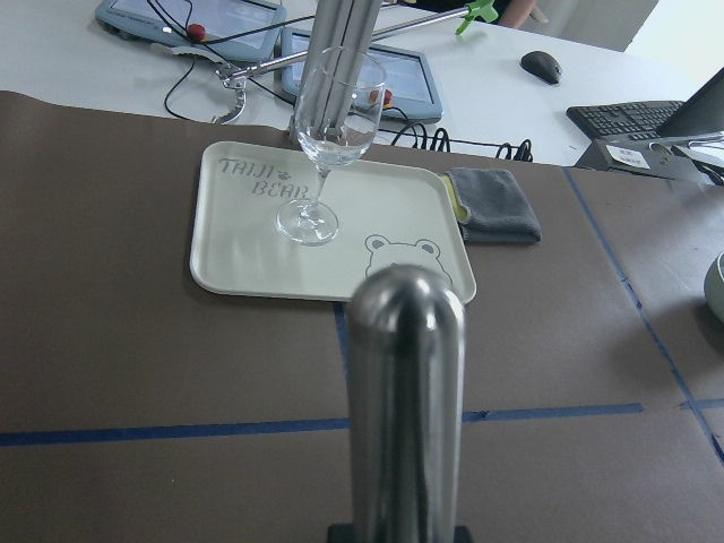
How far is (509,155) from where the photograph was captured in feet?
2.914

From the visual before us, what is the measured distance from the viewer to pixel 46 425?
0.386 meters

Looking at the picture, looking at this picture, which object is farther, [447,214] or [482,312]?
[447,214]

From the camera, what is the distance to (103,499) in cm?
36.6

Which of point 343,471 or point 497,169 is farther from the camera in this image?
point 497,169

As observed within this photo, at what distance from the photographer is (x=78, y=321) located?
1.457ft

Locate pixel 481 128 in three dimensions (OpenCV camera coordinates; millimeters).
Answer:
(229, -282, 1014)

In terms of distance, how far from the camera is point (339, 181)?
2.119 feet

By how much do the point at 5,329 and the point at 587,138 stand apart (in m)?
1.070

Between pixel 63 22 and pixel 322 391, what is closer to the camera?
pixel 322 391

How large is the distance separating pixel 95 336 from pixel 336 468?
0.750 ft

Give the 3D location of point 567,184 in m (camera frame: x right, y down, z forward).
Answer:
(0.304, -0.133, 0.782)

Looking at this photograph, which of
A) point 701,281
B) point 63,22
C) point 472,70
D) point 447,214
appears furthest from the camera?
point 472,70

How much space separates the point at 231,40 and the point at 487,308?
2.241 ft

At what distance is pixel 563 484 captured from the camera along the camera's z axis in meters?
0.464

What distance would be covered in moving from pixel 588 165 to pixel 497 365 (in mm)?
604

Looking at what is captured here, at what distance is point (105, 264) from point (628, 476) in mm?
523

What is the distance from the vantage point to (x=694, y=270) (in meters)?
0.723

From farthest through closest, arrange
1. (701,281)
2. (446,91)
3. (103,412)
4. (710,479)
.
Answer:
(446,91)
(701,281)
(710,479)
(103,412)

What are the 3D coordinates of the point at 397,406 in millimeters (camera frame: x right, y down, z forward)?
(7, 25, 100)

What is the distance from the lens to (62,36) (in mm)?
859

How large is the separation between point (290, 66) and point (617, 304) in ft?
2.159

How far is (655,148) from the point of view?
3.431ft
